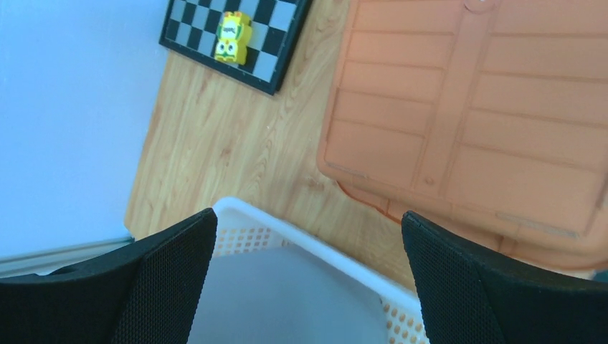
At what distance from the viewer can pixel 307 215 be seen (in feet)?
1.383

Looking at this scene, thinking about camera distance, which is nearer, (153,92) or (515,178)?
(515,178)

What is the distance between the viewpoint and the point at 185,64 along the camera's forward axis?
0.572 m

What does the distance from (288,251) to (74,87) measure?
1.560 ft

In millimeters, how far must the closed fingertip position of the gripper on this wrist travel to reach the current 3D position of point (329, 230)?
261

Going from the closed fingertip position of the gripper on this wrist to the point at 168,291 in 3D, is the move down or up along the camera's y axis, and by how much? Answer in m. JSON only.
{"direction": "down", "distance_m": 0.019}

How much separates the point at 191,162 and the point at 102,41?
9.74 inches

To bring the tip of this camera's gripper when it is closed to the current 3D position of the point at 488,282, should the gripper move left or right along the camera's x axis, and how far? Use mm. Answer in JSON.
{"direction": "right", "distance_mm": 45}

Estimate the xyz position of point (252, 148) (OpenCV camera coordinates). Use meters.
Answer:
(-0.089, -0.041, 0.479)

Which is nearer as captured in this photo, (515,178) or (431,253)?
(431,253)

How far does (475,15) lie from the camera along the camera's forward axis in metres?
0.218

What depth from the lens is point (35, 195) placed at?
0.543 meters

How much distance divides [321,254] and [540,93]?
0.678 ft

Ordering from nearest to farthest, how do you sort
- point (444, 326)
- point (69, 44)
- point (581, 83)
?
point (444, 326)
point (581, 83)
point (69, 44)

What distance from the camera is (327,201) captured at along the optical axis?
0.405 meters

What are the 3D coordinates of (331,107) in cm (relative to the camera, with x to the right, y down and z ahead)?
(2.0, -6.1, 28.0)

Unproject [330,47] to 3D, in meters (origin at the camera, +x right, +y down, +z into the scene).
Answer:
(0.028, -0.166, 0.401)

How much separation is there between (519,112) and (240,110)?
387 mm

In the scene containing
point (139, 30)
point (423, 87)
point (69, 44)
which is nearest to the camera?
point (423, 87)

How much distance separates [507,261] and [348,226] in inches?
11.97

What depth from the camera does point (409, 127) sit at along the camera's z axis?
244mm

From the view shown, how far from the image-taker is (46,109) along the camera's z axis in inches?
19.71

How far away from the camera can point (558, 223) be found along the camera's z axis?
0.191 m

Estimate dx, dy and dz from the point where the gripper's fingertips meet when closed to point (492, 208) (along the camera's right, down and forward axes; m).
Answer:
(0.127, 0.005, 0.062)

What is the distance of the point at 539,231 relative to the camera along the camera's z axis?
0.197 m

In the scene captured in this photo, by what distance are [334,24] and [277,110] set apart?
0.138 metres

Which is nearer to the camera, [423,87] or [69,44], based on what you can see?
[423,87]
